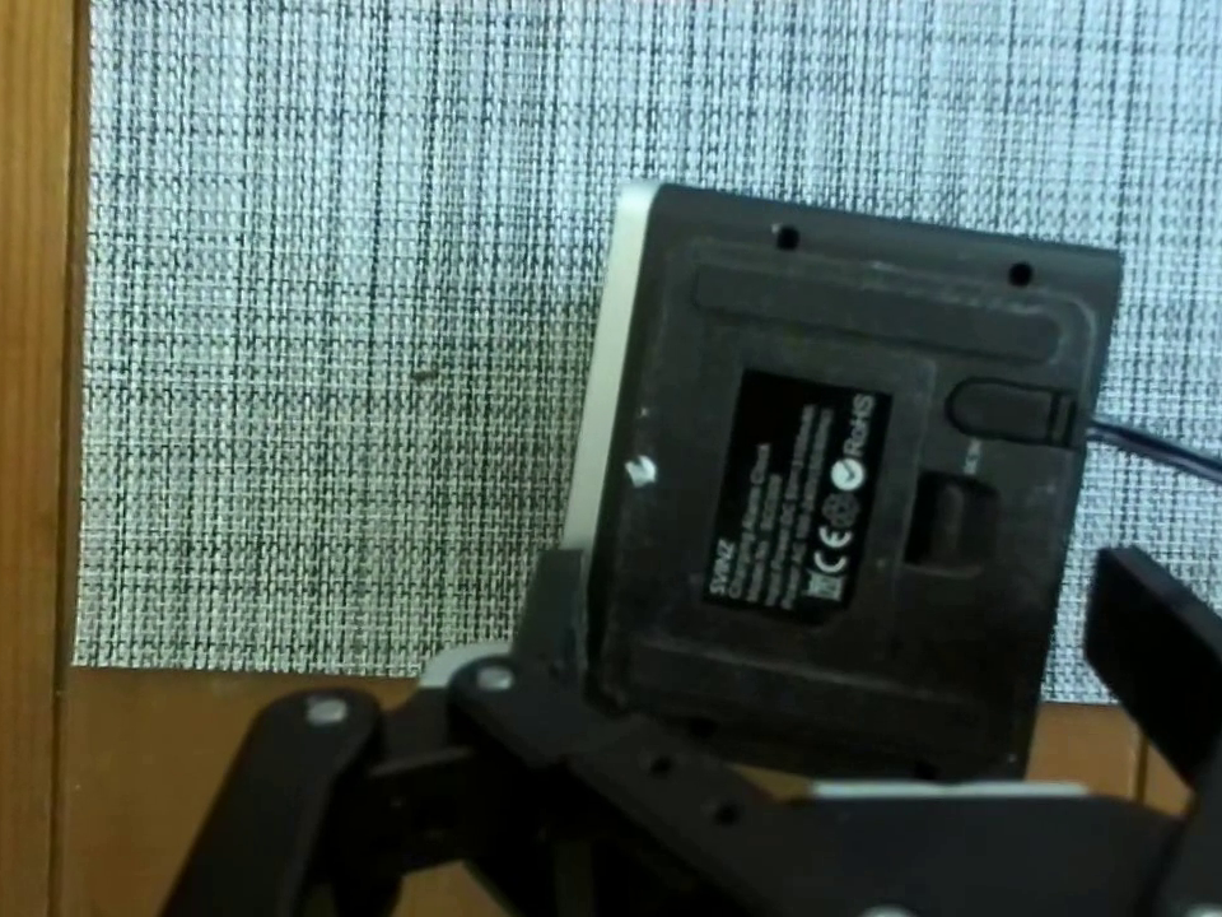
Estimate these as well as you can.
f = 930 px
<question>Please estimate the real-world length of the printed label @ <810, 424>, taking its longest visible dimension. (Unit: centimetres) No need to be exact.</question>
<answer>4</answer>
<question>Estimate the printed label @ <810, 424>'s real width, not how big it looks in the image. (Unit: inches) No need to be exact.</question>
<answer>1</answer>
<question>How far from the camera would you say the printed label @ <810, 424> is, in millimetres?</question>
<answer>152</answer>
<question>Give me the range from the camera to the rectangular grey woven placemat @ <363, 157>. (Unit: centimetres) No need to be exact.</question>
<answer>21</answer>
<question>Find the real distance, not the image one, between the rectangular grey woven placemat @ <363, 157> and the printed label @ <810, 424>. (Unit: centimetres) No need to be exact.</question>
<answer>12</answer>
